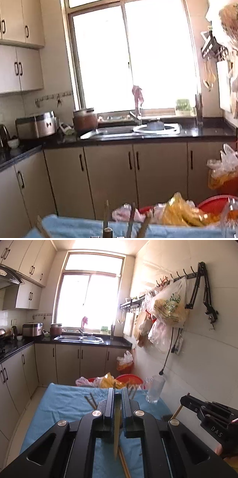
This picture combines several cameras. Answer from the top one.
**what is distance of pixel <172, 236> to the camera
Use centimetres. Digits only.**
54.6

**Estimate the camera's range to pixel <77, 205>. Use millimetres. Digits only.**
1761

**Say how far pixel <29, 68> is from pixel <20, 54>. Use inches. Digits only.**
7.2

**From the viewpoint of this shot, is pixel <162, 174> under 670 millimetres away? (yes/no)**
no

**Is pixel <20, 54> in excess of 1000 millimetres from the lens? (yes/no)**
yes

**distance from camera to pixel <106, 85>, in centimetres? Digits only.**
225.5

